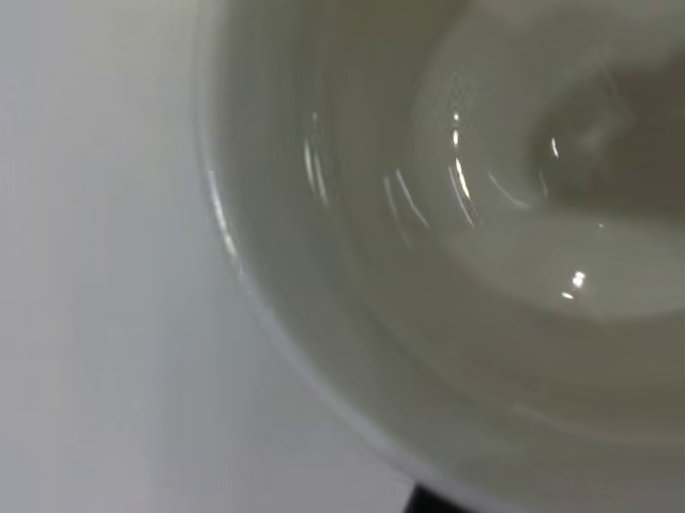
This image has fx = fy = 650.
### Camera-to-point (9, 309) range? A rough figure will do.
approx. 25cm

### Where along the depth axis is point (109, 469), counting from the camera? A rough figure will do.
approx. 24cm

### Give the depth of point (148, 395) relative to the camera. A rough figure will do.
approx. 23cm

